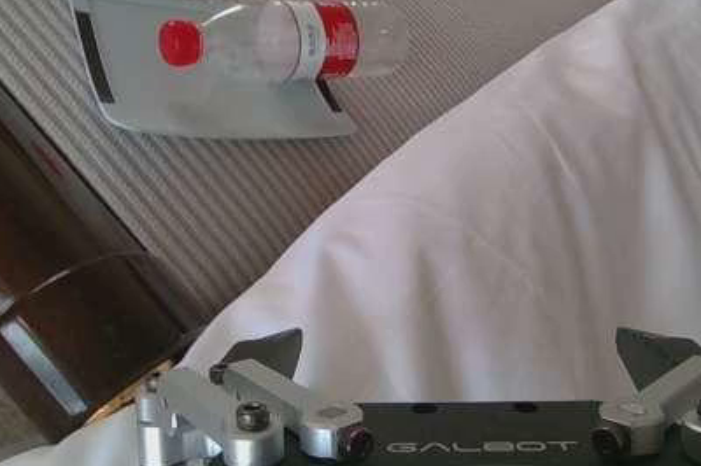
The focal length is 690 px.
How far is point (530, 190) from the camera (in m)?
0.34
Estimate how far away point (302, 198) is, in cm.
50.7
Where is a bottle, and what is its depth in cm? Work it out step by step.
Position in the image: (274, 39)
Endpoints: (156, 41), (407, 41)
Size in the image = 407 - 156 = 251 px
Actual size ≈ 21.0 cm
Distance from the camera = focal length × actual size / size in the image = 690 × 21.0 / 251 = 57.7 cm
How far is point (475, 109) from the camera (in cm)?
42.7
